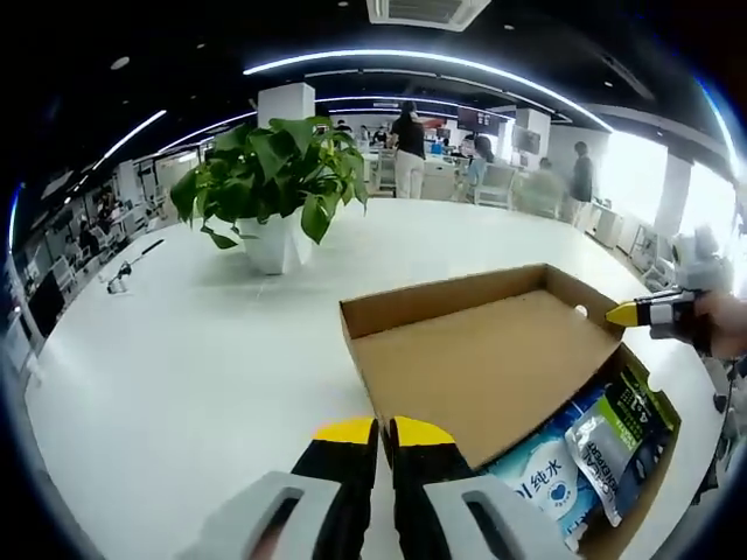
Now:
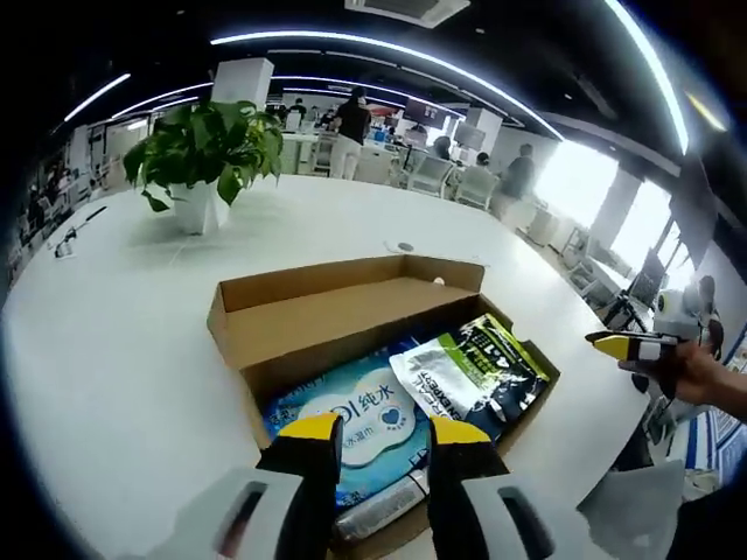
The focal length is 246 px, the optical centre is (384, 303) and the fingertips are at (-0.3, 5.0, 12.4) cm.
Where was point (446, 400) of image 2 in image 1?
[607, 469]
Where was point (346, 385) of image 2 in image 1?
[517, 466]
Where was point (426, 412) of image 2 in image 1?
[593, 485]
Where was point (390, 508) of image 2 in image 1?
out of view
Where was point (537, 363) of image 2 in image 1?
[666, 413]
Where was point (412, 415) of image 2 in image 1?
[575, 487]
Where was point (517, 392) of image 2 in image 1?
[653, 447]
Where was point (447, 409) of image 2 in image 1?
[606, 477]
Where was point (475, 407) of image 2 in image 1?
[626, 470]
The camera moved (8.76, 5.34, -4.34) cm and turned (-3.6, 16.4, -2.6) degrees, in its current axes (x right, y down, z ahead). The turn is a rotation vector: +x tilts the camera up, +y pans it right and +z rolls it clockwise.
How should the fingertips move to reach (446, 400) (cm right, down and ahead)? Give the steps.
Match in image 1: (607, 469)
Lens distortion: too large to triangulate
Depth by eye ≈ 20.0 cm
Right of the camera ≈ 5.4 cm
Down from the camera ≈ 8.6 cm
Offset = (right, down, depth) − fingertips = (5.4, 8.6, 20.0) − (-0.3, 5.0, 12.4) = (5.7, 3.6, 7.6) cm
Between the fingers? no
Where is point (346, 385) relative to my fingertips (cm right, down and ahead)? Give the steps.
Match in image 1: (517, 466)
Lens distortion: too large to triangulate
Depth by eye ≈ 21.3 cm
Right of the camera ≈ -3.5 cm
Down from the camera ≈ 7.5 cm
Offset = (right, down, depth) − fingertips = (-3.5, 7.5, 21.3) − (-0.3, 5.0, 12.4) = (-3.2, 2.5, 8.9) cm
Between the fingers? no
